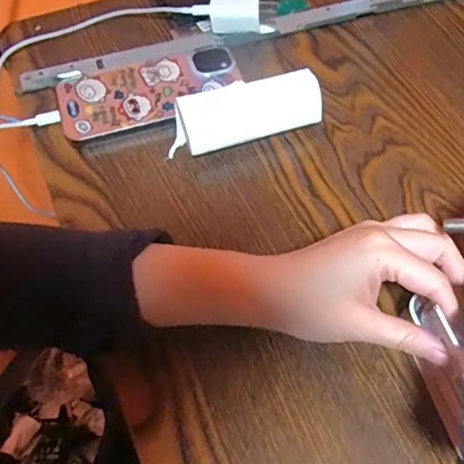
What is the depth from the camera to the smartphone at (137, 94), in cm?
40.7
